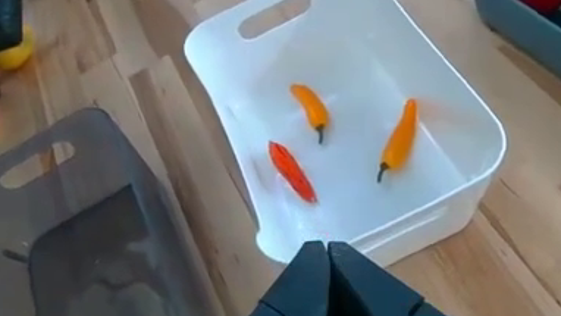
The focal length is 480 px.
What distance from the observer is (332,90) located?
14.70 inches

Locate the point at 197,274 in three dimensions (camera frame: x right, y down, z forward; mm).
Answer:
(-58, 81, 330)

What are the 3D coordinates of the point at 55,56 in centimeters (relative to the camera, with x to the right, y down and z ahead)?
(-23.5, -10.5, 50.3)

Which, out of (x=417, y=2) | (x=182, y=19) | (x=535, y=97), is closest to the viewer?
(x=535, y=97)

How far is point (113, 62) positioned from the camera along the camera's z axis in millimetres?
472

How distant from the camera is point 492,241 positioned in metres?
0.288

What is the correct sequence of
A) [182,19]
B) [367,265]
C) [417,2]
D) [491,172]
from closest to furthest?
[367,265]
[491,172]
[417,2]
[182,19]

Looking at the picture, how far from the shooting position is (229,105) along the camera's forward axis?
36.9cm

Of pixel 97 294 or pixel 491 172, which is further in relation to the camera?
pixel 97 294

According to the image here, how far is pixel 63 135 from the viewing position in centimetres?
33.2

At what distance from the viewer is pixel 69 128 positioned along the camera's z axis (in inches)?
12.98

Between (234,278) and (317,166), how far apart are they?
0.098m

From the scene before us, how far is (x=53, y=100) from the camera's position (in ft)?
1.532

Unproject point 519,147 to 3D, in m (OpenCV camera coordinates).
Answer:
(0.159, -0.007, 0.315)

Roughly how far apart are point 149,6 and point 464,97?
1.165ft

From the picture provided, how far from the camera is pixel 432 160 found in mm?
321

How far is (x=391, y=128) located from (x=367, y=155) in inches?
1.05

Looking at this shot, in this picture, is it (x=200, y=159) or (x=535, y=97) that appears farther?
(x=200, y=159)

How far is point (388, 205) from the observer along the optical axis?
0.312 metres

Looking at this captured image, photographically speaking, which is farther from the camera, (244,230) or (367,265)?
(244,230)

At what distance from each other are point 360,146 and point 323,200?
0.160 feet

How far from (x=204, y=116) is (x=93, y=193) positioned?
108 millimetres

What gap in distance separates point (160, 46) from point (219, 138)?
138 mm
